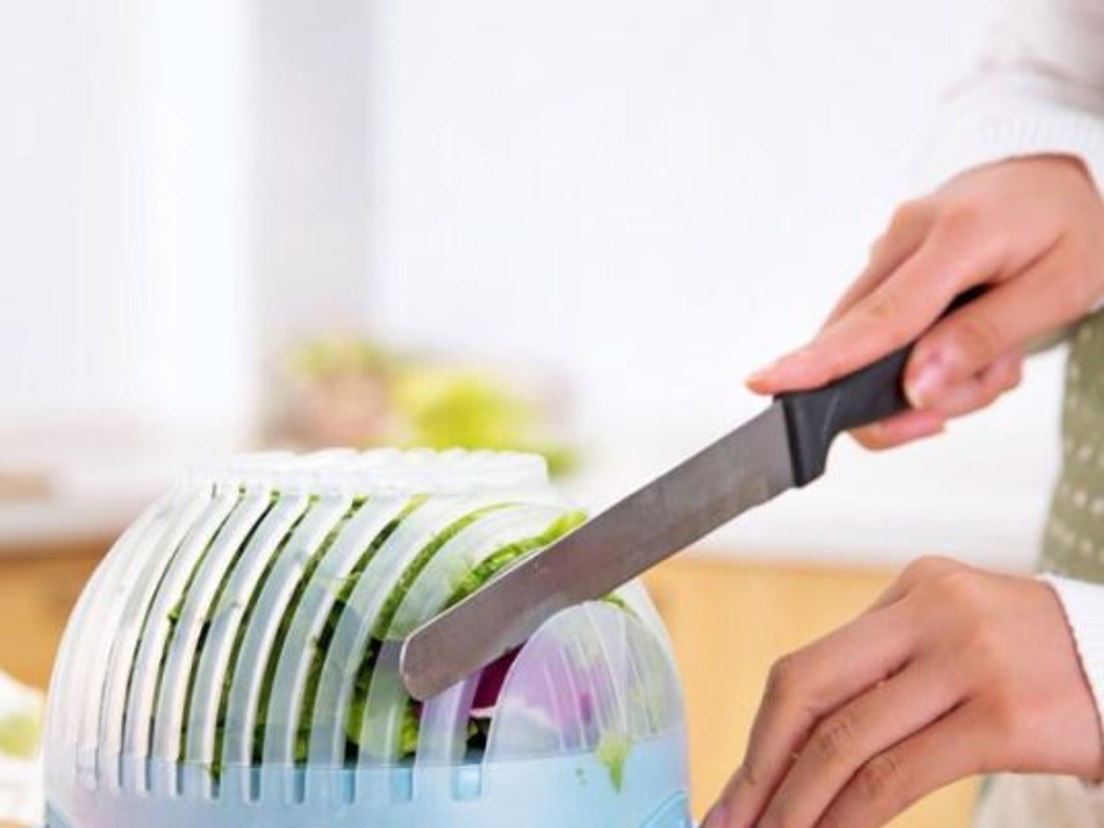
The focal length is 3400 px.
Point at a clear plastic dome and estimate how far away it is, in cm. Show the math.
Pixel: (324, 717)
Edge pixels: (52, 686), (676, 711)
Size in the image = sqrt((676 - 52)^2 + (711 - 686)^2) = 625 px
True size: about 18.1 cm
Distance = focal length * true size / size in the image = 3400 * 18.1 / 625 = 98.5 cm
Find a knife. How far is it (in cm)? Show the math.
Pixel: (656, 520)
Edge pixels: (404, 676), (981, 289)
Size in the image = sqrt((981 - 404)^2 + (676 - 289)^2) = 695 px
True size: about 19.8 cm
Distance = focal length * true size / size in the image = 3400 * 19.8 / 695 = 96.9 cm
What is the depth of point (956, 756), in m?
1.024
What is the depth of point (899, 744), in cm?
102.5
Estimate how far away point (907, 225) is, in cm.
113.0
